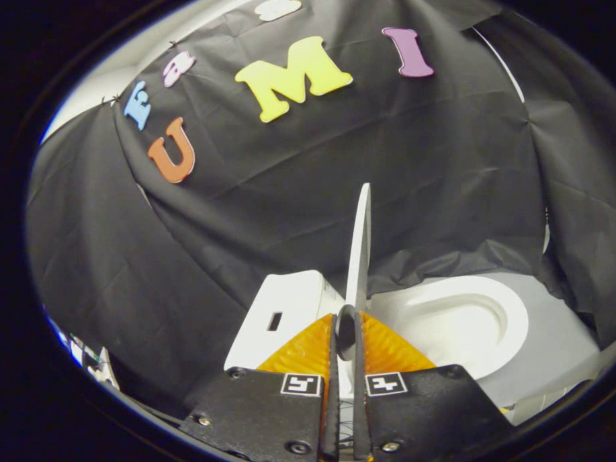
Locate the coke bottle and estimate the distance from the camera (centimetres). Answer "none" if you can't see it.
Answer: none
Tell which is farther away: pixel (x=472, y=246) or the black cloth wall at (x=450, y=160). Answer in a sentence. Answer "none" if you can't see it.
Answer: It's pixel (x=472, y=246).
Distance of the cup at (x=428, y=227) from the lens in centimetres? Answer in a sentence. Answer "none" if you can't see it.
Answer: none
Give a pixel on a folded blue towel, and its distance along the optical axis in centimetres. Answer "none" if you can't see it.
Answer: none
